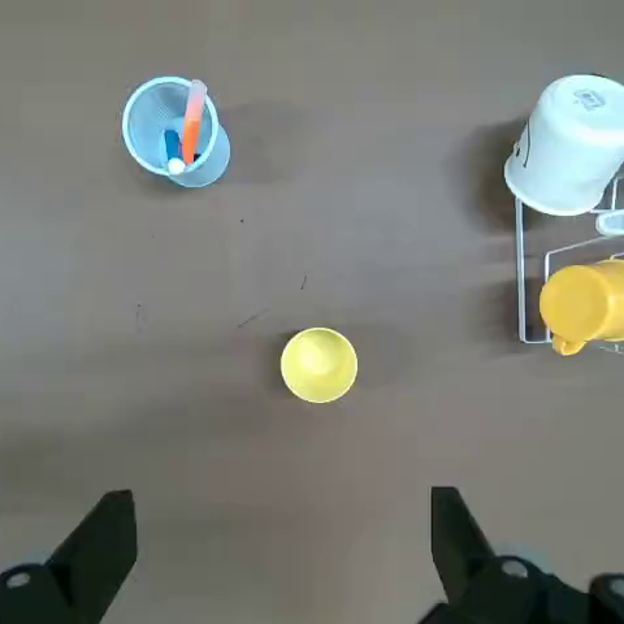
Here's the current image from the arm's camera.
<question>The yellow cup at (319,364) on the left side of the tool?</question>
<answer>No</answer>
<question>Project the fingertip-to-yellow cup at (319,364) vector onto the approach axis: how long is it?</question>
<answer>15.7 inches</answer>
